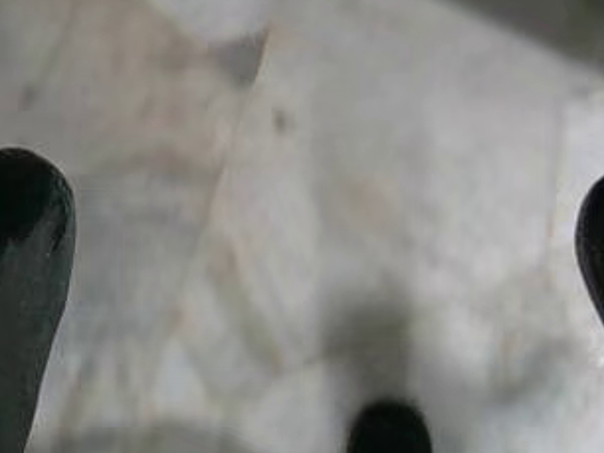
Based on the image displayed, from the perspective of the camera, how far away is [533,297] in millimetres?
680

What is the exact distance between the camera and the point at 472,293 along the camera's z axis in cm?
68.2

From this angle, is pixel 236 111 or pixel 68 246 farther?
pixel 236 111

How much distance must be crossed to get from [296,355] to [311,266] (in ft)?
0.244

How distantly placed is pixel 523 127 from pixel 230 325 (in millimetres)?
301

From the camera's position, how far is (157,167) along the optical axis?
700 mm

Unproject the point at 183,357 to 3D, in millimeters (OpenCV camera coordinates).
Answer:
(-99, 108, 687)

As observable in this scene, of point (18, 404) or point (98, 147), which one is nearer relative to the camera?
point (18, 404)

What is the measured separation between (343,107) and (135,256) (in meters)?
0.220

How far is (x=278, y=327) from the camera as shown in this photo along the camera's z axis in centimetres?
68.6

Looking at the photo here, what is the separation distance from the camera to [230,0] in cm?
71.3

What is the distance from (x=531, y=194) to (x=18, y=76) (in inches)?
18.25

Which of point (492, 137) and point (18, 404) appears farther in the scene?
point (492, 137)

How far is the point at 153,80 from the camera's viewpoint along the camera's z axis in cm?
70.7

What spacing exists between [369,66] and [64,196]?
2.046 feet

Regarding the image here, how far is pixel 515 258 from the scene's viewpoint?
0.684 meters

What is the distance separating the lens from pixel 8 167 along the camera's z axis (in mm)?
94

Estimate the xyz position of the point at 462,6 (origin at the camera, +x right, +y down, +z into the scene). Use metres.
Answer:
(0.143, -0.196, 0.708)

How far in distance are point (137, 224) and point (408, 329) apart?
246mm

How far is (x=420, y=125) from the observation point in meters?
0.697

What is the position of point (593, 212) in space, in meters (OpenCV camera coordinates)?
(0.038, -0.002, 0.106)
